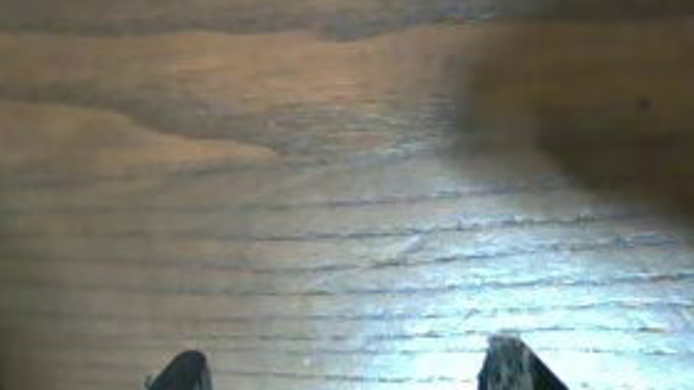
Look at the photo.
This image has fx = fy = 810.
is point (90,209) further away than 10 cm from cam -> Yes.
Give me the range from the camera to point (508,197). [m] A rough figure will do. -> Around 0.13 m.
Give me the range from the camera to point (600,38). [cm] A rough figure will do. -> It's roughly 12 cm from the lens.
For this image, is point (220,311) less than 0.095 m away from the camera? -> No.
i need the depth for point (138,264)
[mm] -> About 167 mm from the camera.
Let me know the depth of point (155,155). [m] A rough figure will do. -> It's roughly 0.16 m from the lens.
